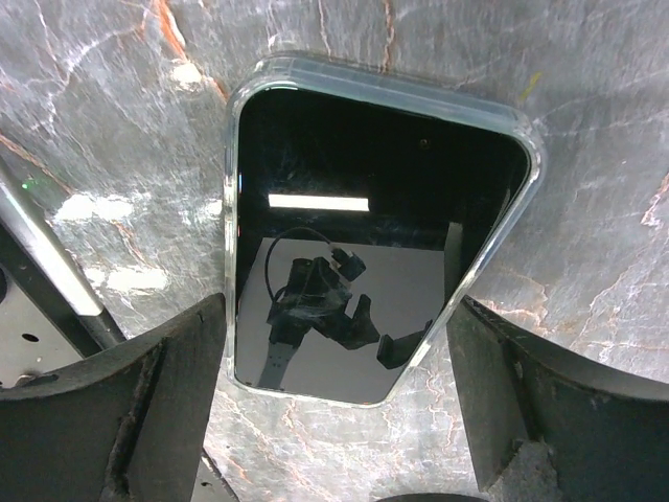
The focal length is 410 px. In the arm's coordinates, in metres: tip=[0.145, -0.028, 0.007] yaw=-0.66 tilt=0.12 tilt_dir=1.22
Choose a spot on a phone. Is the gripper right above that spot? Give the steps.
Phone: at (366, 220)
Going straight down, the gripper lands at: (336, 303)
Gap right in the image ≈ 0.010 m
Gap up in the image ≈ 0.042 m
Image right, in the arm's axes = (cos(yaw), sin(yaw)) = (cos(-0.66), sin(-0.66)) = (0.790, -0.613)
Image up, in the arm's axes = (-sin(yaw), cos(yaw)) = (0.613, 0.790)
Move = gap right * image right + gap up * image up = 0.010 * (0.790, -0.613) + 0.042 * (0.613, 0.790) = (0.034, 0.027) m
Target = tip + move = (0.145, -0.028) + (0.034, 0.027) = (0.179, -0.001) m
Distance to move = sqrt(0.034^2 + 0.027^2) = 0.043 m
Lined up (within 0.02 m)? 0.043 >= 0.02, so no
